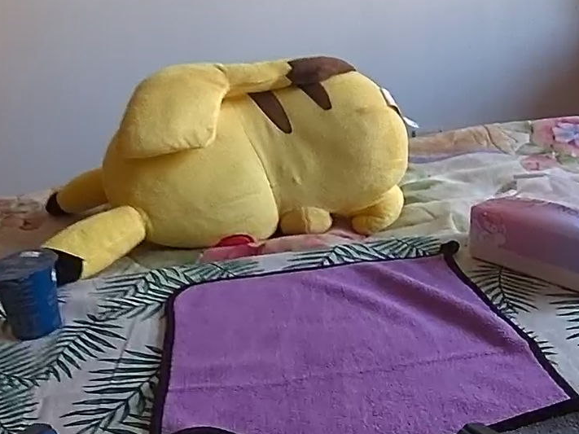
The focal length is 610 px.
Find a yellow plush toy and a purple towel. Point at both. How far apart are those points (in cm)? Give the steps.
Yellow plush toy: at (217, 149), depth ~ 69.8 cm
Purple towel: at (312, 373), depth ~ 44.2 cm
Gap in the image plane ~ 24.3 cm
Depth gap = 69.8 - 44.2 = 25.6 cm
Total distance = sqrt(gap in the image plane**2 + depth gap**2) = sqrt(24.3**2 + 25.6**2) = 35.3 cm
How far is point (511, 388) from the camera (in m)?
0.397
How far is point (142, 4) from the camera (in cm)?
156.0
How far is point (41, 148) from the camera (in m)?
1.717
